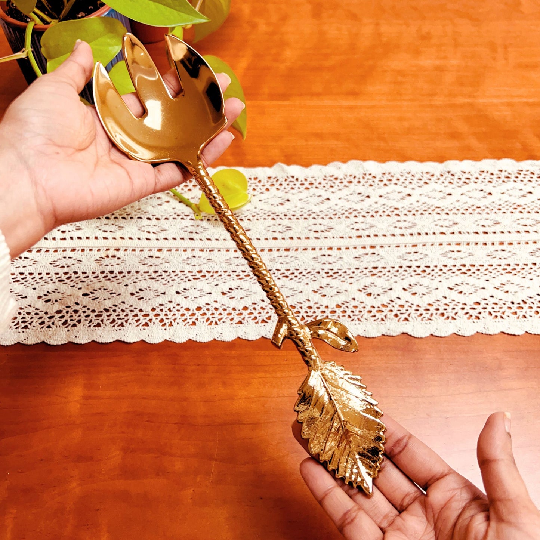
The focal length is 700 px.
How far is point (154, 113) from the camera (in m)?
0.446
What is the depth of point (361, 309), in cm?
45.7
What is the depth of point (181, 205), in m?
0.512
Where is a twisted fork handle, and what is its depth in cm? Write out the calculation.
Pixel: (257, 268)
Edges: (196, 166), (317, 368)
Apparent size = √((317 − 196)² + (368 − 166)²) = 235 px
Physical size ≈ 13.2 cm
Depth = focal length × physical size ÷ apparent size = 700 × 13.2 ÷ 235 = 39.3 cm
